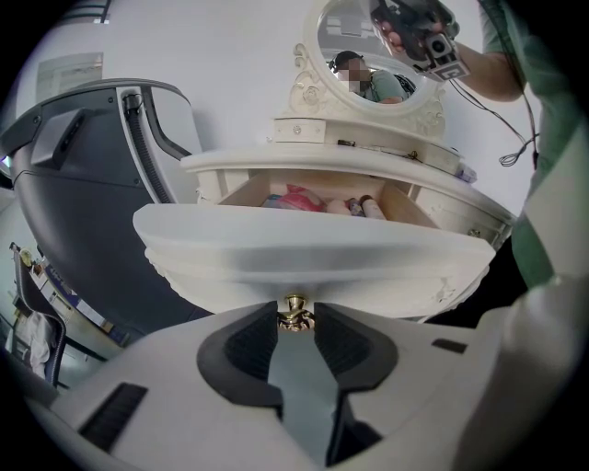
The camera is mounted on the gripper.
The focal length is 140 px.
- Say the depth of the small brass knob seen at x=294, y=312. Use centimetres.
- Somewhere near 9.5 centimetres.
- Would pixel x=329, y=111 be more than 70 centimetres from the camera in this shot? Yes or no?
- No
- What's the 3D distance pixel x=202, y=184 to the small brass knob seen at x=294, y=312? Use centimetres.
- Estimated: 32.6 centimetres.
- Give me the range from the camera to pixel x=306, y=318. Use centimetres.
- Maybe 9.6 centimetres.
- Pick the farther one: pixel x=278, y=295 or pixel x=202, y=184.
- Pixel x=202, y=184 is the more distant one.
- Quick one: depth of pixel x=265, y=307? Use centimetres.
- Depth: 8.4 centimetres.
